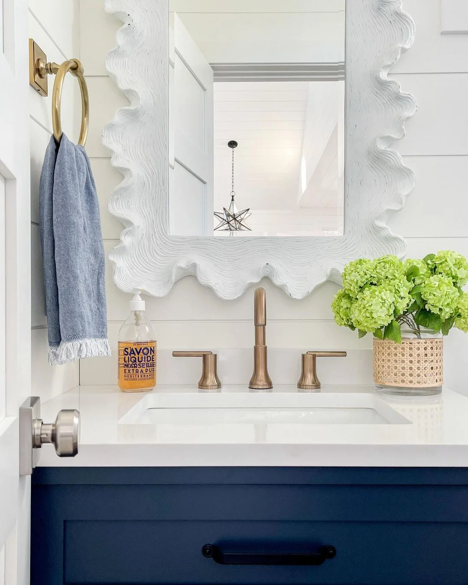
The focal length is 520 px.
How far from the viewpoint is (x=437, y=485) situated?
2.42 feet

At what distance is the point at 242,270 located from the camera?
4.30 ft

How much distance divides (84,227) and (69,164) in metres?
0.12

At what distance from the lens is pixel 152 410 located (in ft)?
3.71

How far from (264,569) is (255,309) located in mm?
613

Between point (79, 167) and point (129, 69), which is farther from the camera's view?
point (129, 69)

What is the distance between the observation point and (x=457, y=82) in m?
1.33

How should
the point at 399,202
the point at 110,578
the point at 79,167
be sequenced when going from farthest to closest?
the point at 399,202
the point at 79,167
the point at 110,578

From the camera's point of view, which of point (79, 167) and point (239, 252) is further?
point (239, 252)

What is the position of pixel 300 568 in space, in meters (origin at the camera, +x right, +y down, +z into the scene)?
(0.09, 0.39, 0.74)

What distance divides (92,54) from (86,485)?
108 cm

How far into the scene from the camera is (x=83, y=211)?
3.43 ft

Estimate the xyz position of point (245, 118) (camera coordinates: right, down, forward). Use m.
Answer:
(0.03, -0.44, 1.32)

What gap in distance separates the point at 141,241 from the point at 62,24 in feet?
1.76

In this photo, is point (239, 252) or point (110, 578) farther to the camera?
point (239, 252)

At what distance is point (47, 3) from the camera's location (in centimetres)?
112

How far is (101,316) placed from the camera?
1.09 m

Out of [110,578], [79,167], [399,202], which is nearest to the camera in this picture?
[110,578]

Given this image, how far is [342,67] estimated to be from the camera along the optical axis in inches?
52.5

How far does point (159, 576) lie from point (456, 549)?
0.42 m

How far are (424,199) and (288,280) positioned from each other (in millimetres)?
410

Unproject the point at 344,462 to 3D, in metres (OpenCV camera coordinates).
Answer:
(0.16, 0.24, 0.73)

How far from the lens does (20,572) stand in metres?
0.58
